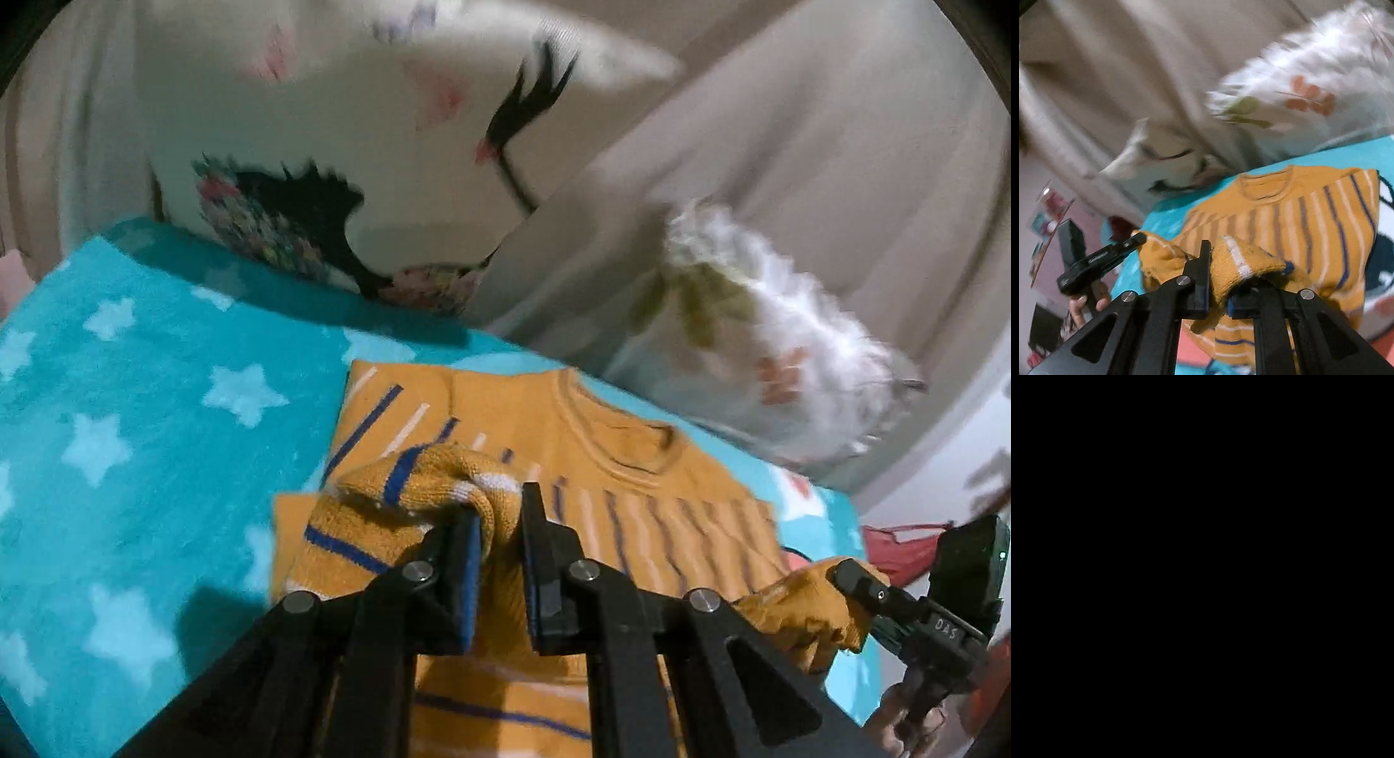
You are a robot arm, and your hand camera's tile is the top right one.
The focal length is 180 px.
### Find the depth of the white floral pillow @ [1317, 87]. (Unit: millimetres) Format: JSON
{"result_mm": 187}

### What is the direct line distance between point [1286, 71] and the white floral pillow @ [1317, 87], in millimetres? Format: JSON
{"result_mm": 51}

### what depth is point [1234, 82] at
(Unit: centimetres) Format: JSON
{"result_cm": 27.4}

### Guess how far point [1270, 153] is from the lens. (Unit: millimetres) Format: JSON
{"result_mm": 379}

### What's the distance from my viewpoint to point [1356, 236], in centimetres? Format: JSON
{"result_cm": 13.8}

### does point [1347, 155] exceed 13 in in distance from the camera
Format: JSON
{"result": false}

